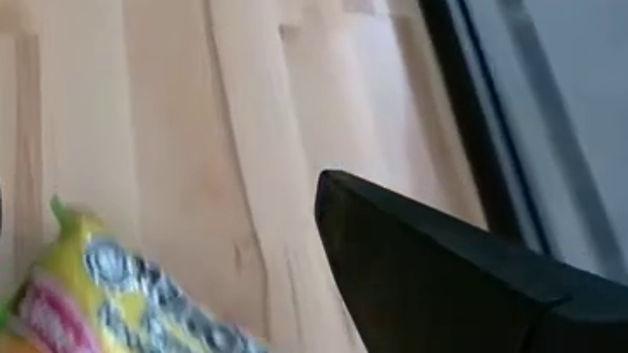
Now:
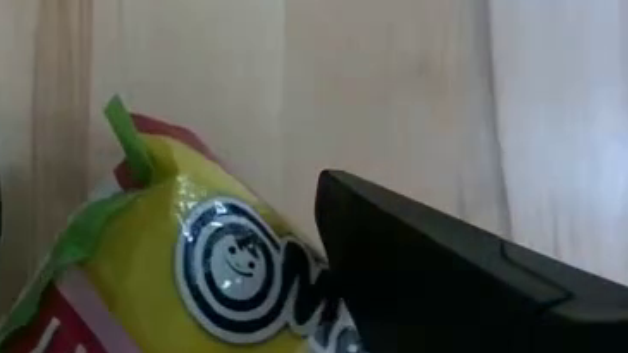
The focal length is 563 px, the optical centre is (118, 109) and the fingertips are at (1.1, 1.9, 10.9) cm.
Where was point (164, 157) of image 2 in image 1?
[76, 221]
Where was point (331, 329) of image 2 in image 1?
[154, 286]
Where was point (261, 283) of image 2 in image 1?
[121, 268]
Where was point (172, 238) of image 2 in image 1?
[80, 253]
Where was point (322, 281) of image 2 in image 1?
[150, 268]
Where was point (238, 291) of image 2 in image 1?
[111, 271]
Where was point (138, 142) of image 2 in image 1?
[64, 215]
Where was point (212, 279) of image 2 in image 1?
[99, 267]
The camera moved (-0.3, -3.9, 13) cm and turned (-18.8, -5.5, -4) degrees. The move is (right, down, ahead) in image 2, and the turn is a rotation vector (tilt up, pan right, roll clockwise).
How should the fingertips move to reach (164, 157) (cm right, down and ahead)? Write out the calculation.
Same point in image 1: (76, 221)
Lens distortion: small
With the camera's turn undone = (76, 221) rotated by (18.8, 5.5, 4) degrees = (130, 33)
Shift in y = 33 - 157 = -124 px
Pixels from centre = 33 - 109 = -76 px
Depth = (focal length * move down - pixels from centre * move ahead) / shift = (563 * (-3.9) - (-76) * 13) / (-124) = (-2195.7 - (-988)) / (-124) = -1207.7 / (-124) = 9.7 cm
Right of the camera = (x - centre x) * depth / focal length = (164 - 118) * 9.7 / 563 = 0.8 cm
Down from the camera = (y - centre y) * depth / focal length = (157 - 109) * 9.7 / 563 = 0.8 cm
From the fingertips = (right, down, depth) - fingertips = (0.8, 0.8, 9.7) - (1.1, 1.9, 10.9) = (-0.3, -1.1, -1.2) cm
Between the fingers? maybe
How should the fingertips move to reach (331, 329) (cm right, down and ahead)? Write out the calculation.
Same point in image 1: (154, 286)
Lens distortion: small
With the camera's turn undone = (154, 286) rotated by (18.8, 5.5, 4) degrees = (201, 100)
Shift in y = 100 - 329 = -229 px
Pixels from centre = 100 - 109 = -9 px
Depth = (focal length * move down - pixels from centre * move ahead) / shift = (563 * (-3.9) - (-9) * 13) / (-229) = (-2195.7 - (-117)) / (-229) = -2078.7 / (-229) = 9.1 cm
Right of the camera = (x - centre x) * depth / focal length = (331 - 118) * 9.1 / 563 = 3.4 cm
Down from the camera = (y - centre y) * depth / focal length = (329 - 109) * 9.1 / 563 = 3.6 cm
From the fingertips = (right, down, depth) - fingertips = (3.4, 3.6, 9.1) - (1.1, 1.9, 10.9) = (2.3, 1.7, -1.8) cm
Between the fingers? maybe
